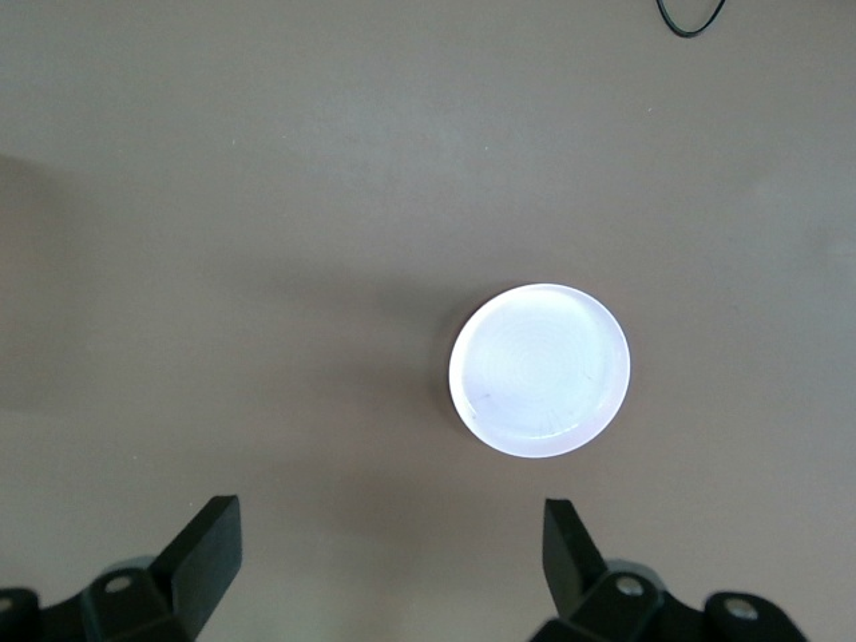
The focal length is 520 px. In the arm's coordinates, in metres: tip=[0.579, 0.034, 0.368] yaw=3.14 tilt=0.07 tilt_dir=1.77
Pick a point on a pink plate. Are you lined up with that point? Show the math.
Pink plate: pixel (539, 371)
Going straight down, the gripper lands at: (411, 315)
Error right in the image: about 0.131 m
Error up in the image: about -0.060 m
Image right, in the arm's axes = (cos(yaw), sin(yaw)) = (cos(3.14), sin(3.14)) = (-1.000, 0.002)
Image up, in the arm's axes = (-sin(yaw), cos(yaw)) = (-0.002, -1.000)
Move = error right * image right + error up * image up = 0.131 * (-1.000, 0.002) + (-0.060) * (-0.002, -1.000) = (-0.131, 0.060) m
Goal = tip + move = (0.579, 0.034) + (-0.131, 0.060) = (0.448, 0.094) m
Length of the move = sqrt((-0.131)^2 + 0.060^2) = 0.144 m
Lined up (within 0.02 m)? 0.144 >= 0.02, so no
